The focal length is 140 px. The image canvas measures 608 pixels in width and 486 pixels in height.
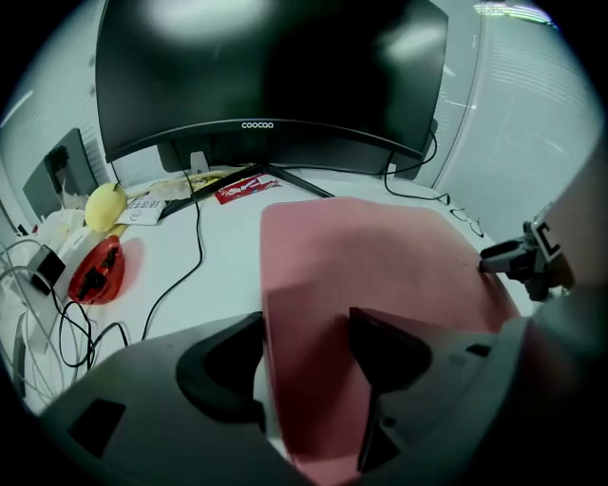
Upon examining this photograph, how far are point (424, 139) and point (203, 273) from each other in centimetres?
42.0

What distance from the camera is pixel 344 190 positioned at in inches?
11.40

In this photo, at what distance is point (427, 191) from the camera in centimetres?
42.7

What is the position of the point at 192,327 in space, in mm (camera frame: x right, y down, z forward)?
(-89, 67, 86)

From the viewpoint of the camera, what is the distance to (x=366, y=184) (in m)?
0.337

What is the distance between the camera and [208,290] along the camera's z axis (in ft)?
0.361

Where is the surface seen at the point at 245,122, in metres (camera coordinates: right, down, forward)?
(-0.083, -0.165, 0.155)

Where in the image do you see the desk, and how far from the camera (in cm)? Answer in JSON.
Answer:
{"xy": [209, 275], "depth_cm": 12.0}

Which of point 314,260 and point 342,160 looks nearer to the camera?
point 314,260

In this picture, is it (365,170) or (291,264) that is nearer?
(291,264)

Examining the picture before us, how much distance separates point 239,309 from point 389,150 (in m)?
0.324

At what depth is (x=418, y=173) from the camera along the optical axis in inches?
18.48

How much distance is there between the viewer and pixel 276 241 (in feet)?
0.442

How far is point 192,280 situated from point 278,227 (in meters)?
0.100

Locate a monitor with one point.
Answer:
(266,66)

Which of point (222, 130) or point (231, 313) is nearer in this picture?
point (231, 313)

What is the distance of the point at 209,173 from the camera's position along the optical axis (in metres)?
0.240

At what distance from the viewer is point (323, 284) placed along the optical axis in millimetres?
117

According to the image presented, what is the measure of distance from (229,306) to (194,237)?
10.2 centimetres
